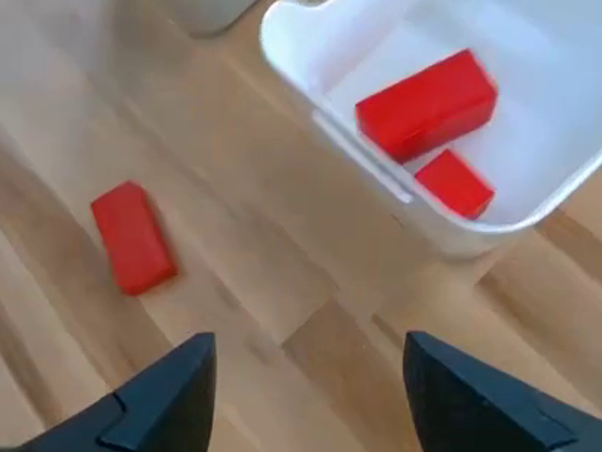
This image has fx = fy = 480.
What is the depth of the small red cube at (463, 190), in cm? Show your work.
True size ≈ 3.4 cm
Endpoints: (429, 162), (485, 209)
Size in pixels = √((485 − 429)² + (209 − 162)²) = 73 px
Distance from the camera = focal length × true size ÷ size in pixels = 480 × 3.4 ÷ 73 = 22.4 cm
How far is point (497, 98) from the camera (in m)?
0.257
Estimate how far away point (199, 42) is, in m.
0.312
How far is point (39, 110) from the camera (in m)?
0.329
